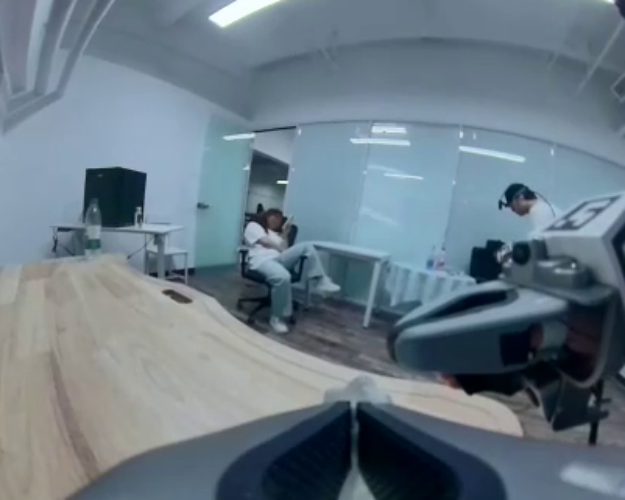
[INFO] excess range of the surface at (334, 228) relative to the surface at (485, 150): 0.97 m
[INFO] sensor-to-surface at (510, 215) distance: 2.10 m
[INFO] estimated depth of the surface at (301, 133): 3.51 m
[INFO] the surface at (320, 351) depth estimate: 1.80 m
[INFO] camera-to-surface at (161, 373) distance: 0.26 m
